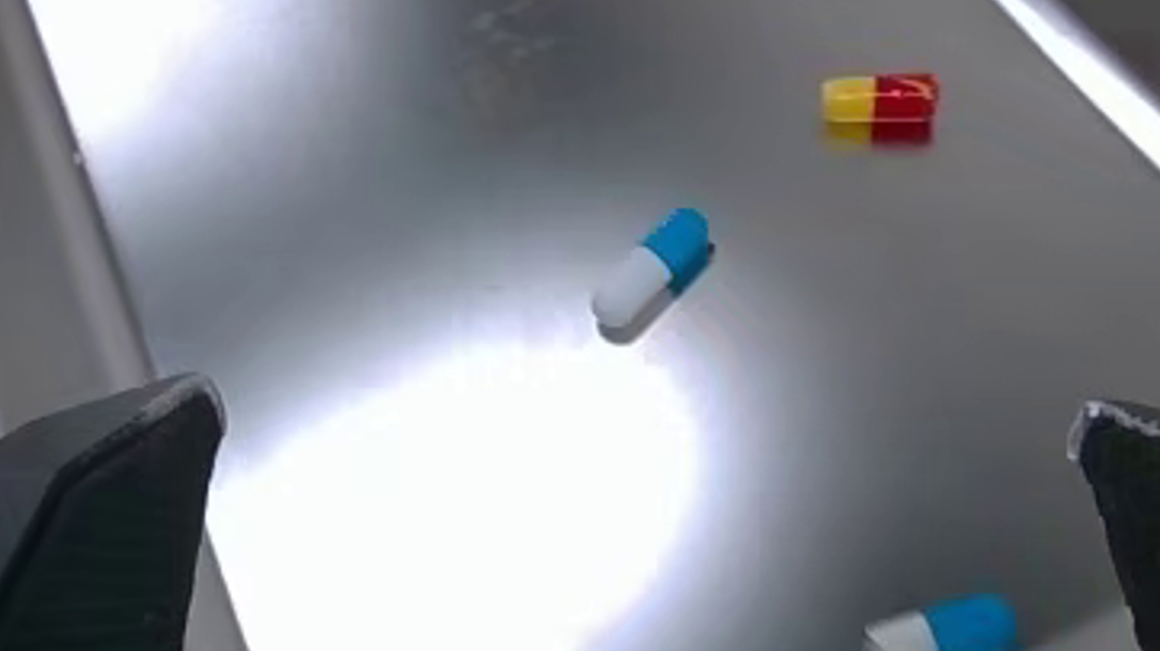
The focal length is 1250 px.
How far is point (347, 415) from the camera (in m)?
0.198
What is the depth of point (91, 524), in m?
0.075
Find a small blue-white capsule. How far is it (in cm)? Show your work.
Location: (658, 270)
Endpoints: (598, 322), (707, 223)
Size in the image = sqrt((707 - 598)**2 + (322 - 223)**2) = 147 px
Real size ~ 2.4 cm
Distance = focal length * real size / size in the image = 1250 * 2.4 / 147 = 20.4 cm
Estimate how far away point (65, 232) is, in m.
0.221
